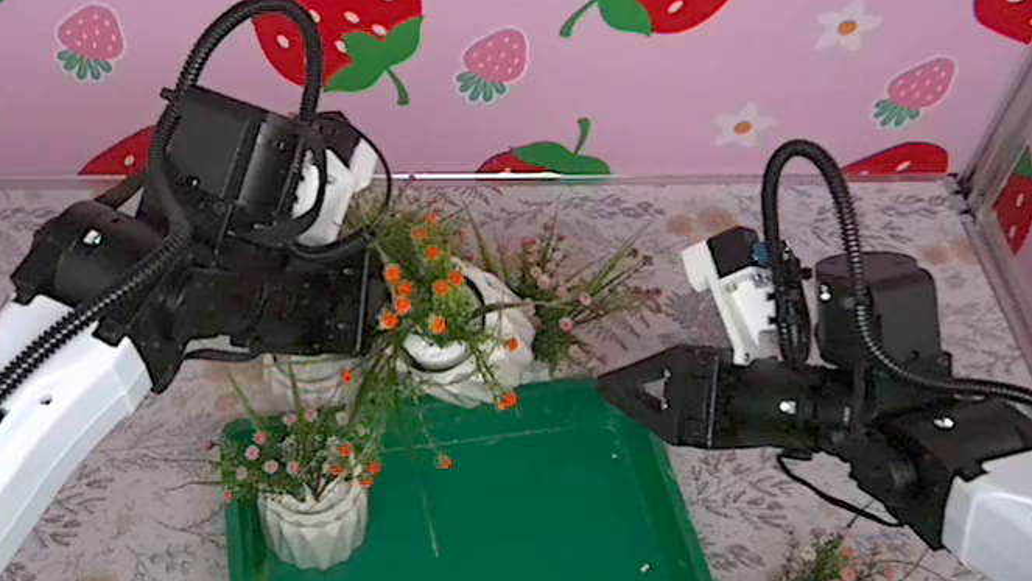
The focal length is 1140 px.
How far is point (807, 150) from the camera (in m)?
0.66
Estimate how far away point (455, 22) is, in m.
1.12
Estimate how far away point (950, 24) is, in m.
1.12
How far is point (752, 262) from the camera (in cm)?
75.2
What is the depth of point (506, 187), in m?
1.25
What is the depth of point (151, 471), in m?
1.02
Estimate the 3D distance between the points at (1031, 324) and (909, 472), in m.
0.69
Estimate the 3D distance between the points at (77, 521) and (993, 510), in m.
0.71
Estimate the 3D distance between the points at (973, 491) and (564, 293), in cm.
42.0
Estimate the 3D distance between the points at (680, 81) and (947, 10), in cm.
25.8
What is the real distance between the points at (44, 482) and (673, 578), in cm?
60.3
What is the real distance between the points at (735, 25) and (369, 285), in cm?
64.2
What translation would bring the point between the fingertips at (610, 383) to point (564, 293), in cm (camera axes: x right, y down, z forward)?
-1.1, -6.5, 14.1
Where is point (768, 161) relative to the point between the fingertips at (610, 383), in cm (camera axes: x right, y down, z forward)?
7.2, -14.6, -12.0
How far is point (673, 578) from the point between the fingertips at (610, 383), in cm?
21.6
